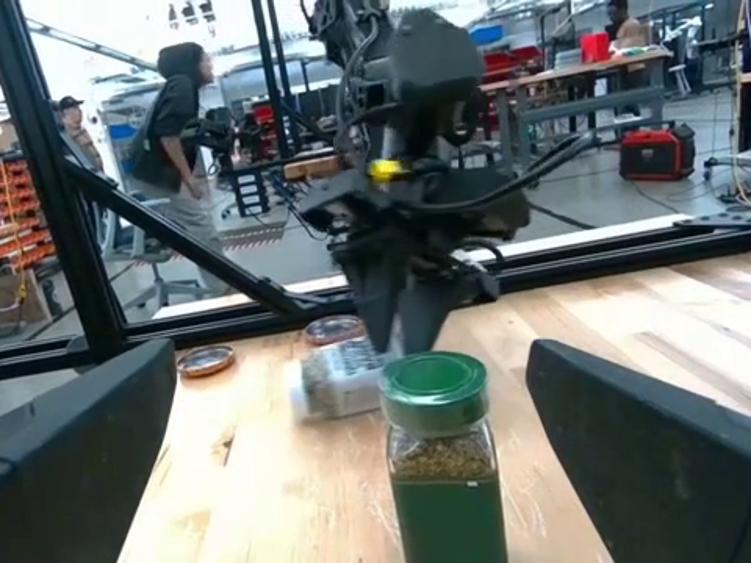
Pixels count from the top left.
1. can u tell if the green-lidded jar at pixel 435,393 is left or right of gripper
Confirmed: right.
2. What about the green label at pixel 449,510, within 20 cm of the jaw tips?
Yes.
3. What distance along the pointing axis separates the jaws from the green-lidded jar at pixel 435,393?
I'd say 7.2 cm.
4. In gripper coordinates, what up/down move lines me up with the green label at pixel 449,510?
Go 10.0 cm down.
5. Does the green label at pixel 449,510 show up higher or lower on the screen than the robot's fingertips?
The green label at pixel 449,510 is lower in the image.
